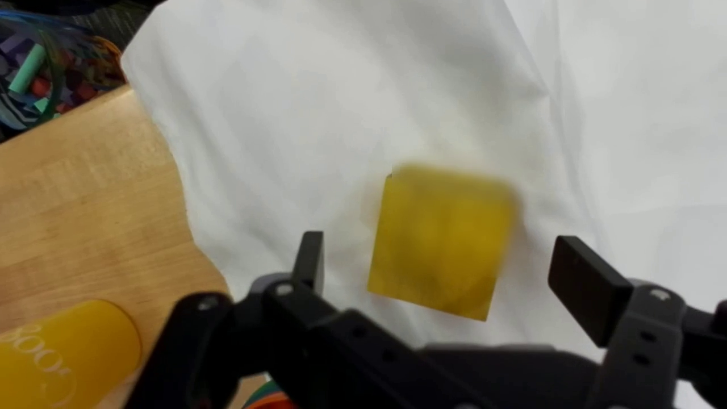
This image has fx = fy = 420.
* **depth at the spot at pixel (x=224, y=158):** 227 millimeters
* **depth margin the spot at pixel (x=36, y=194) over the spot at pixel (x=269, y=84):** 62 millimeters
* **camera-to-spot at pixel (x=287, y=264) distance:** 235 millimeters
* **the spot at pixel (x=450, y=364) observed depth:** 87 millimeters
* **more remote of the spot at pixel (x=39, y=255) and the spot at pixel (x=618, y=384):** The spot at pixel (x=39, y=255)
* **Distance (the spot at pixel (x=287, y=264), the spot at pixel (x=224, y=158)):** 68 millimeters
